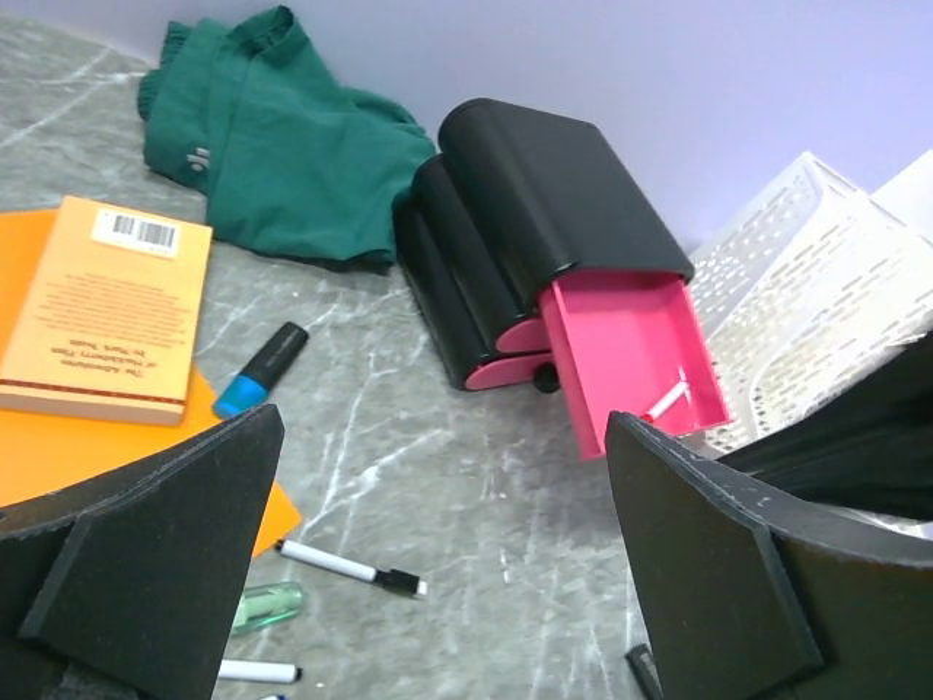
Which way must the camera pan, left or right, for the orange folder to arrive at the middle of the frame? -> left
Which way, right or left, should you tell someone standing in front of the camera and facing it to turn so the orange folder is straight ahead? -> right
